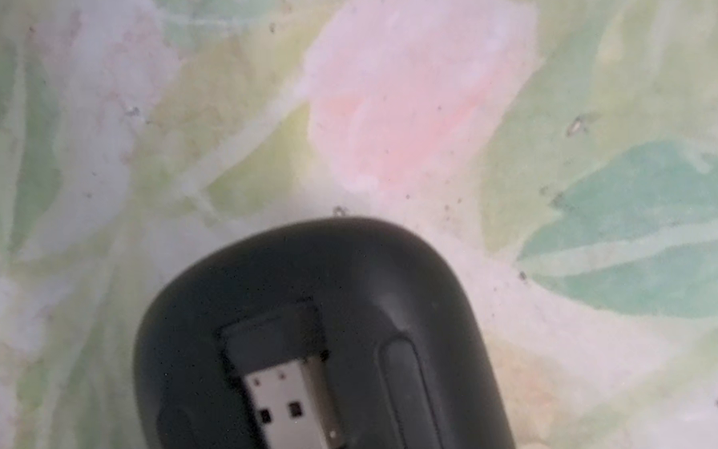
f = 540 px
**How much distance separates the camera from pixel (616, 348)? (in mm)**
around 84 millimetres

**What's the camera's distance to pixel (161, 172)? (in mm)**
around 104 millimetres

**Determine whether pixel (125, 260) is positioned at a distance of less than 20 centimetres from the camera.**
yes

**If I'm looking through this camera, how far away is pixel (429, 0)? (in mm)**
around 96 millimetres

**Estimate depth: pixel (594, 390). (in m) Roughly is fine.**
around 0.08 metres

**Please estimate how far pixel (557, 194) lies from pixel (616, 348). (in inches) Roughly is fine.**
around 1 inch

